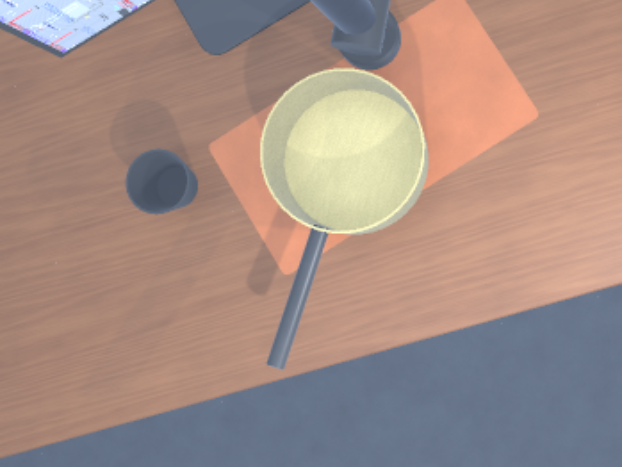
- i need the depth for pixel (334,223)
- Along the camera's viewing axis, pixel (334,223) is 1.28 meters out.
- Using depth, how far is the pot at (339,168) from pixel (45,20)?
- The Euclidean distance from the pot at (339,168) to pixel (45,20) measures 0.40 meters.
- How far back from the lens is the pot at (339,168)?
- The camera is separated from the pot at (339,168) by 1.28 meters.
- What is the depth value of pixel (45,20)?
- In this image, the depth of pixel (45,20) is roughly 1.15 meters.
- So which is further, pixel (391,364) or pixel (359,164)?
- Seen from the camera, of pixel (391,364) and pixel (359,164) the further one is pixel (391,364).
